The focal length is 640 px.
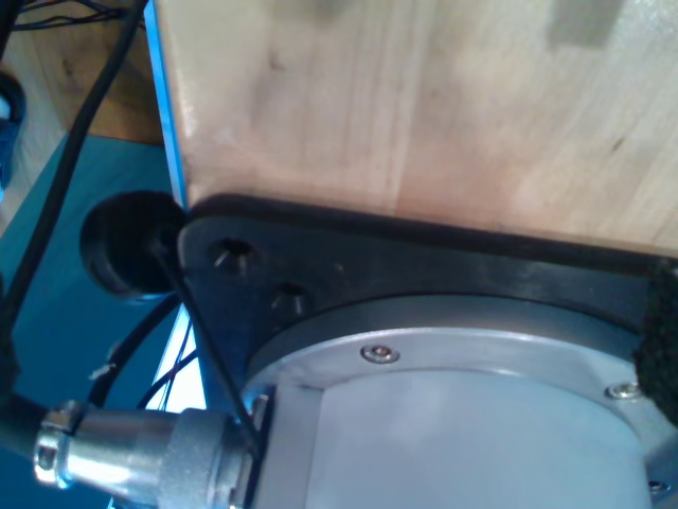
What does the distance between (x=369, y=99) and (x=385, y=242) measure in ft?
0.096

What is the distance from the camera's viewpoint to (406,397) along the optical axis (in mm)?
136

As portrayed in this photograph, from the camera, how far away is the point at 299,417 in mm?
149

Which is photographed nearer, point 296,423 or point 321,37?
point 321,37

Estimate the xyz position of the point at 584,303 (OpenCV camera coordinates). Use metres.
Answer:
(0.050, 0.009, 0.131)

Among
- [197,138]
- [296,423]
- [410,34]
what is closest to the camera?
[410,34]

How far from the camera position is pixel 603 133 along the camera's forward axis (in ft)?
0.347

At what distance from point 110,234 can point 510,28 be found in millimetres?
84

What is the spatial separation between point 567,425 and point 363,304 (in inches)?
1.91

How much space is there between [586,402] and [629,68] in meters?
0.075

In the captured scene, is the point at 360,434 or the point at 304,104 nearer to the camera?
the point at 304,104

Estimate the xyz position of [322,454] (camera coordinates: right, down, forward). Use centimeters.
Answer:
(-0.3, 4.2, 13.8)

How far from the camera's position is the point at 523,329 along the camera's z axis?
129 millimetres

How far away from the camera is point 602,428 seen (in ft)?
0.455

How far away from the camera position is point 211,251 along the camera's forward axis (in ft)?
0.433

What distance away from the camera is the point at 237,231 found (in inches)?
4.97

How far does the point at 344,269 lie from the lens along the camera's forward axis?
0.433 ft

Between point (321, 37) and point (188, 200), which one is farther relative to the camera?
point (188, 200)

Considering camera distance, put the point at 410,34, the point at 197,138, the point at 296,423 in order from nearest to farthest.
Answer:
the point at 410,34
the point at 197,138
the point at 296,423

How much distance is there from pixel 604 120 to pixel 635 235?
0.029 metres

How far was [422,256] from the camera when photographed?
12.6 cm

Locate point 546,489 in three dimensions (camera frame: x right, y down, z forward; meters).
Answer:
(0.040, 0.044, 0.123)
